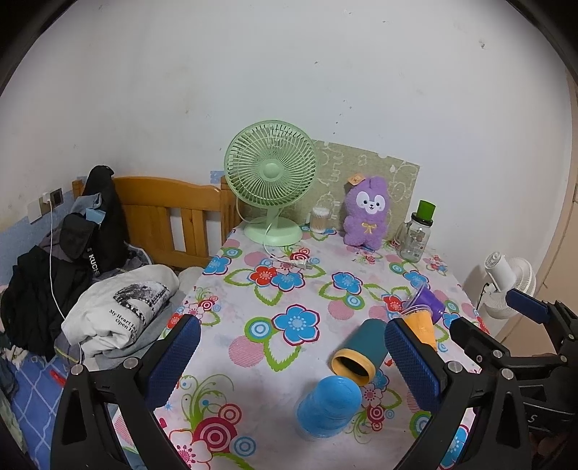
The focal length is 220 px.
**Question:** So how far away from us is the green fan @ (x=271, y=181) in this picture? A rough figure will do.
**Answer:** Roughly 19 in.

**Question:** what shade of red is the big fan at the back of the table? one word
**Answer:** Green

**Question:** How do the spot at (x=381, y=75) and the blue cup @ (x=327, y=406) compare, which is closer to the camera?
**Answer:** It looks like the blue cup @ (x=327, y=406) is nearer.

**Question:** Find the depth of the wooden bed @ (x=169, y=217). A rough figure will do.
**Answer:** I'd say 30 in.

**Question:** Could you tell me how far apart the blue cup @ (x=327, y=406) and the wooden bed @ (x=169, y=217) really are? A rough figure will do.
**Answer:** approx 33 in

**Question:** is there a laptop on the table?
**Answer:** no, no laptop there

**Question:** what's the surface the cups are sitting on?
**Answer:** a table with a floral cover

